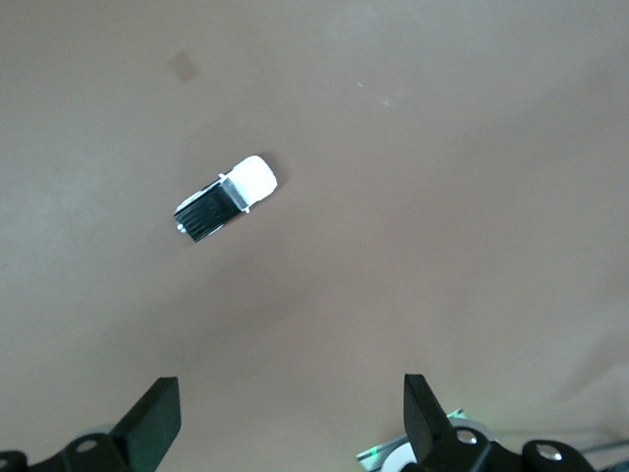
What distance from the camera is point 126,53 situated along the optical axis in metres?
0.433

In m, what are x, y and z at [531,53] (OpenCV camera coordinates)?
(0.258, -0.225, 0.455)

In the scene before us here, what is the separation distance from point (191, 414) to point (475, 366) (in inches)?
17.92

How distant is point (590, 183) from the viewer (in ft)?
1.678

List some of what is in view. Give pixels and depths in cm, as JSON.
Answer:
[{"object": "white jeep toy", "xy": [226, 199], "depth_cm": 45.7}]

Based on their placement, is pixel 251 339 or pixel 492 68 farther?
pixel 251 339

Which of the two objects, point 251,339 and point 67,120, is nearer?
point 67,120

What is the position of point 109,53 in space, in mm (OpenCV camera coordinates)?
(-238, -213, 432)

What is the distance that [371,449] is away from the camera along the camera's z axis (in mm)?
643

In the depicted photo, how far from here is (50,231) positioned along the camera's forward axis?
49.3 centimetres

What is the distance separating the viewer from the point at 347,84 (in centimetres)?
45.6

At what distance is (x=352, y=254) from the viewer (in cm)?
52.7

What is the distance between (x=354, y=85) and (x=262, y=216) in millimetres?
200

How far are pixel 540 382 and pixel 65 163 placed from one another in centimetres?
76.5

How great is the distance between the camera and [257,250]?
51.8 cm

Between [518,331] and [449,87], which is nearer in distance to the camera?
[449,87]

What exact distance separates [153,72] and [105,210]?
185 millimetres

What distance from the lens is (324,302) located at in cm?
54.8
